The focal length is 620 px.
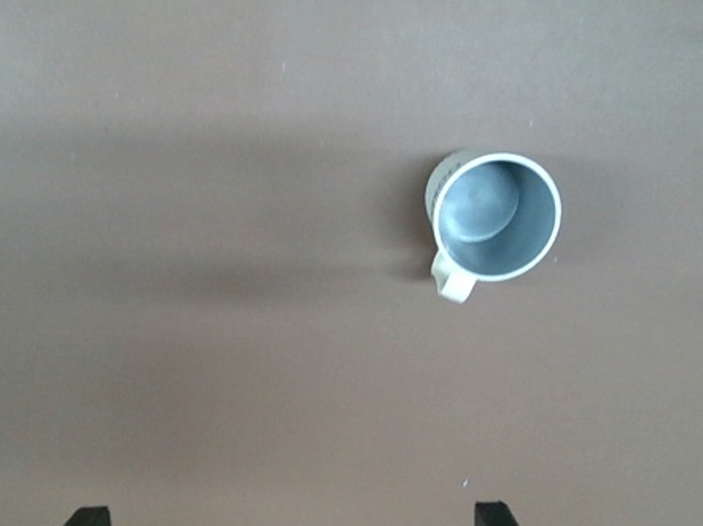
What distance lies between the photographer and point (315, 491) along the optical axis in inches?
22.58

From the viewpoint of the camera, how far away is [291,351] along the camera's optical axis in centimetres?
53.7

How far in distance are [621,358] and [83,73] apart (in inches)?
19.70

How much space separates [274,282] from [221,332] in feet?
0.221

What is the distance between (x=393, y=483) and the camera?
568 millimetres

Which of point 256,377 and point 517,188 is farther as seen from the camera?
point 256,377

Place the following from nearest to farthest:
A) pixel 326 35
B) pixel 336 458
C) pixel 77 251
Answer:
pixel 326 35
pixel 77 251
pixel 336 458

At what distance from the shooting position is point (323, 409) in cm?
55.1

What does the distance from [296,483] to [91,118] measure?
14.56 inches

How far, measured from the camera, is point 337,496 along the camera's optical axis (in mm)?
574

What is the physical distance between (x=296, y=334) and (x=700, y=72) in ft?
1.229

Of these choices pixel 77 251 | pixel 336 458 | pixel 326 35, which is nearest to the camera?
pixel 326 35

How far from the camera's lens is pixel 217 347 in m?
0.538

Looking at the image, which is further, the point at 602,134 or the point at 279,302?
the point at 279,302

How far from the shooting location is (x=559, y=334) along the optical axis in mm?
525

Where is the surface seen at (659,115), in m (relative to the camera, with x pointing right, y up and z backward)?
(0.234, 0.112, -0.476)

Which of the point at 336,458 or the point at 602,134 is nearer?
the point at 602,134

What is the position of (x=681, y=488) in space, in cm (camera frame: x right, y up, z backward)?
(30.3, -20.8, -55.9)

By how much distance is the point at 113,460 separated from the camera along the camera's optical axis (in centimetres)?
57.2

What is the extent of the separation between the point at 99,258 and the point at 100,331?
0.068 meters

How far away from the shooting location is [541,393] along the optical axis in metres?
0.540

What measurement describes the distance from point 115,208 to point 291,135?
0.527 feet

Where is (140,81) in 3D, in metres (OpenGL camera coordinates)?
(-0.165, 0.141, -0.482)
